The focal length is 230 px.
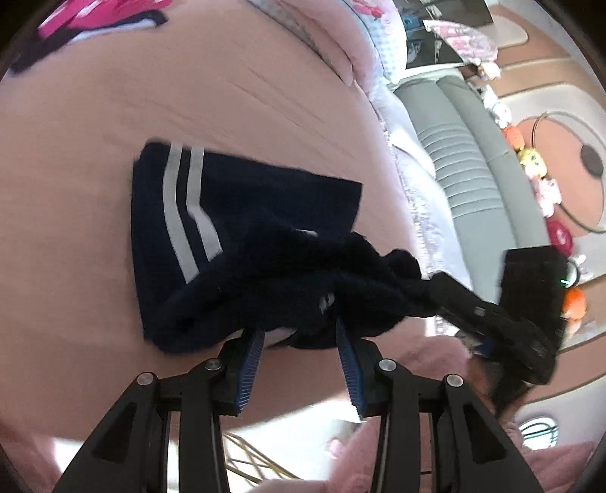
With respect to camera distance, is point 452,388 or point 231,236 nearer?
point 452,388

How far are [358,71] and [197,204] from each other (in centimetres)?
74.1

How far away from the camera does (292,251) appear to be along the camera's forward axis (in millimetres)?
108

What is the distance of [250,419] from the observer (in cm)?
14.8

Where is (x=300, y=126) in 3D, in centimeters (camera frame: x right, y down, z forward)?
(0.1, -19.2, 30.3)

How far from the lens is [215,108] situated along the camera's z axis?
0.195m

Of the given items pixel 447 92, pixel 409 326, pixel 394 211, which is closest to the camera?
pixel 409 326

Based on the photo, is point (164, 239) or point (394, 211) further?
point (394, 211)

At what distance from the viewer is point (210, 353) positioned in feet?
0.467

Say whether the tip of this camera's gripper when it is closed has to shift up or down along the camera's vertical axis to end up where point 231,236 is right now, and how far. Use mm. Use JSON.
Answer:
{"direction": "up", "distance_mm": 51}

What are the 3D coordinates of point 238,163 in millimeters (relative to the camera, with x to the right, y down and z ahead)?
(-56, -87, 198)

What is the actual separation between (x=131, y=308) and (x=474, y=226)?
3.752ft

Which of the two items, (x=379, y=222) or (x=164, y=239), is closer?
(x=164, y=239)

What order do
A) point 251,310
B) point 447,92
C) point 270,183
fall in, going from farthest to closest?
point 447,92 → point 270,183 → point 251,310

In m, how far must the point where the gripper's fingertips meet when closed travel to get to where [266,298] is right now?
0.033

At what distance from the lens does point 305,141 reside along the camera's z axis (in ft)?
0.992

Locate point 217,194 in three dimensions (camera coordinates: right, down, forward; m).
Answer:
(-0.065, -0.051, 0.173)

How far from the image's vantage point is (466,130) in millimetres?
878

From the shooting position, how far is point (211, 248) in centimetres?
15.1

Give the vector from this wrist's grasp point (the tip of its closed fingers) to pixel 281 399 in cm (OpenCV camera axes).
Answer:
(-1.5, 8.7, 4.5)

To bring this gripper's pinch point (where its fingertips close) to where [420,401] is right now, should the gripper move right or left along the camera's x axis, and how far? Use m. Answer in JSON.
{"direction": "right", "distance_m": 0.042}

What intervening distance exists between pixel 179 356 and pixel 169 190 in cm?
11.4

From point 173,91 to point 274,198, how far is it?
6.12 inches

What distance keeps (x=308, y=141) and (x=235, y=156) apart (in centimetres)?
15.0

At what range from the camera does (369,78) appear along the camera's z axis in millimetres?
572

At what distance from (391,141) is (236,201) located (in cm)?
77.3

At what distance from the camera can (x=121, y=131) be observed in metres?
0.120
